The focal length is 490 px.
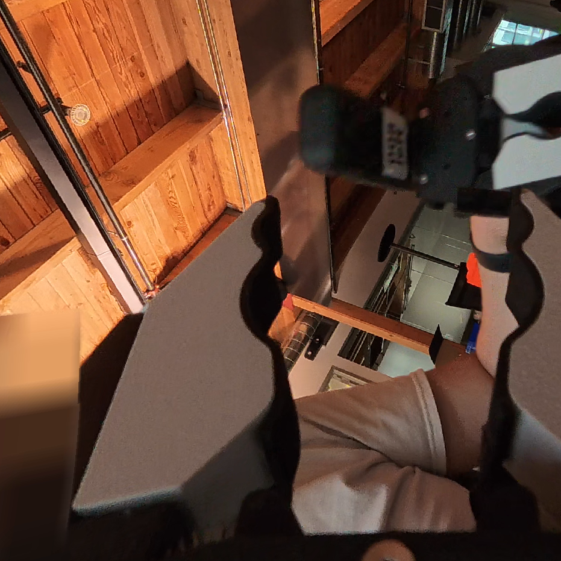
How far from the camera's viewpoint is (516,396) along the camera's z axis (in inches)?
2.68

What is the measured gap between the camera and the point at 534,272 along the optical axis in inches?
3.51

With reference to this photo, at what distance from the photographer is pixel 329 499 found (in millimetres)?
447

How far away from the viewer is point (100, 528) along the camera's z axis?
0.223 feet

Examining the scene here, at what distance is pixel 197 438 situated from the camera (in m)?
0.07

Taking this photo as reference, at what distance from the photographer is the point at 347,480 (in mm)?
451

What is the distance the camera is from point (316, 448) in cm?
49.1

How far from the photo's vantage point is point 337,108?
22.6cm
